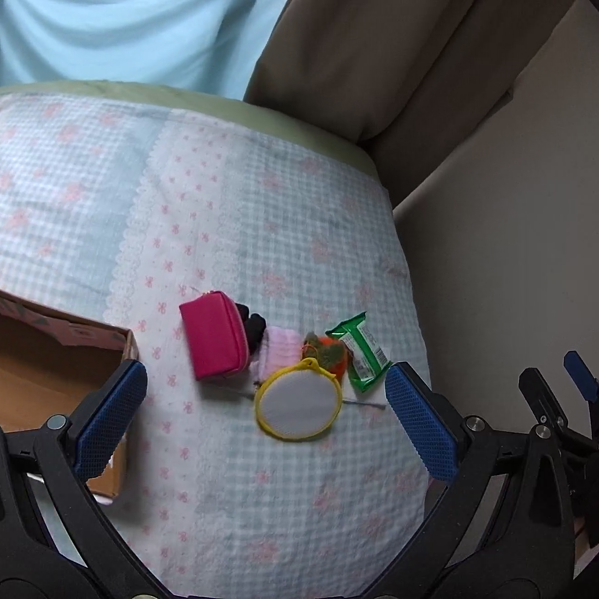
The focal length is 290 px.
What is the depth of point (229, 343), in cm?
31.3
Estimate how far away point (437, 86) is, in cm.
48.8
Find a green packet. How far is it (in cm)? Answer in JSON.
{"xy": [368, 365], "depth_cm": 37.8}
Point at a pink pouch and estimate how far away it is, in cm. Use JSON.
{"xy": [212, 323], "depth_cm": 32.4}
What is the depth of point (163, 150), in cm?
45.8
